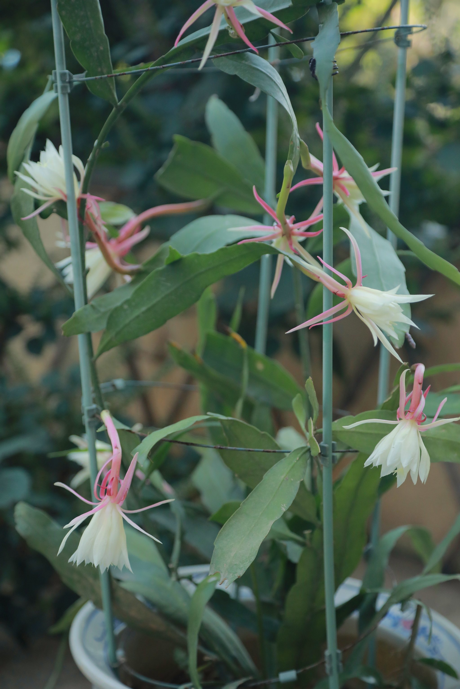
Let's figure out how wide the green plant leaf seen at (310, 568) is.

4.1 cm

Estimate depth: the green plant leaf seen at (310, 568).

69.4 cm

the depth at the green support pole seen at (325, 431)?

61.1 cm

